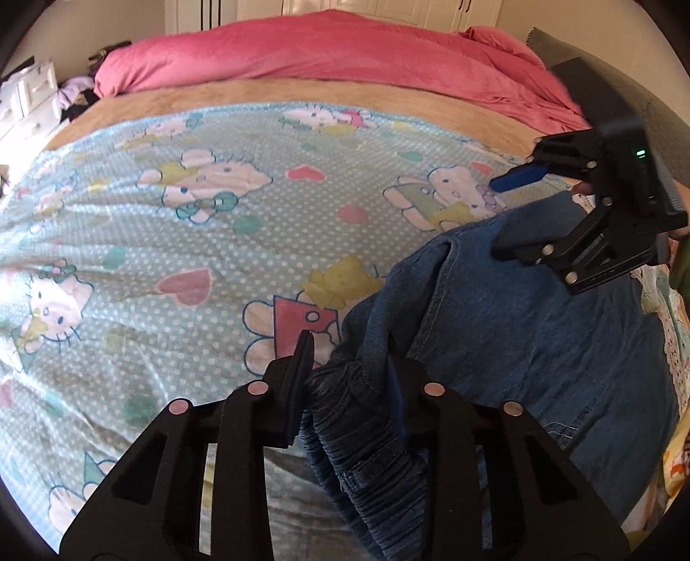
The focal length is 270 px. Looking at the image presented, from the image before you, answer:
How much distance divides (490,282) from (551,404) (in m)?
0.094

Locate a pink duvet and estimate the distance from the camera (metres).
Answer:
[335,52], 0.393 metres

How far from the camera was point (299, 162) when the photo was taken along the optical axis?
223 mm

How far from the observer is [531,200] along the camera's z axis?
0.847ft

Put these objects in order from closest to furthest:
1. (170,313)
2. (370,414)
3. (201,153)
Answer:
(370,414)
(170,313)
(201,153)

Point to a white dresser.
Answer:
(29, 99)

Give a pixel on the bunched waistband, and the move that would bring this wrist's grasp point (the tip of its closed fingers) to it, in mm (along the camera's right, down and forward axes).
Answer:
(366, 444), offset (9, 32, -40)

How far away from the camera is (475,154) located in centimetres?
28.7

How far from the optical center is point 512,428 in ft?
0.180

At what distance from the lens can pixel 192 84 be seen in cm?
37.8

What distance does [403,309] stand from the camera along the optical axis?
0.419 feet

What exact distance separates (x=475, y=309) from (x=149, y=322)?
0.190 metres

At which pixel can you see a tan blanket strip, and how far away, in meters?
[258, 92], 0.335 meters

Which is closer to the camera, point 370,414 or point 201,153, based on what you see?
point 370,414

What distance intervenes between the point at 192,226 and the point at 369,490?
0.616 ft

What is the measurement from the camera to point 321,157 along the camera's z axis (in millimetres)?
232

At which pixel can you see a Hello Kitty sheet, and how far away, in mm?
[173,225], 163 mm

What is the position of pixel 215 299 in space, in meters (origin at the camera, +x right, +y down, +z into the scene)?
(-0.073, 0.014, 0.138)

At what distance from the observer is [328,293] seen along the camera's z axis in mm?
154

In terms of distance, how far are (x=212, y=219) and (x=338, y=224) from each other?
9.1 centimetres

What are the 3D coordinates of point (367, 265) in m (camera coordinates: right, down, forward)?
(0.015, -0.006, 0.169)

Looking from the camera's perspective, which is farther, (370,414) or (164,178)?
(164,178)
